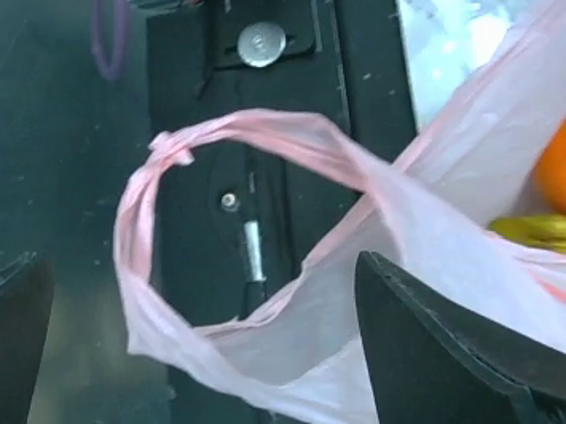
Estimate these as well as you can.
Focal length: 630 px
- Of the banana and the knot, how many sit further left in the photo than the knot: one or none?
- none
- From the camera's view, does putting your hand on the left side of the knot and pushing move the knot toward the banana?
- yes
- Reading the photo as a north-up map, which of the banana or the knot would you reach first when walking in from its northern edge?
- the knot
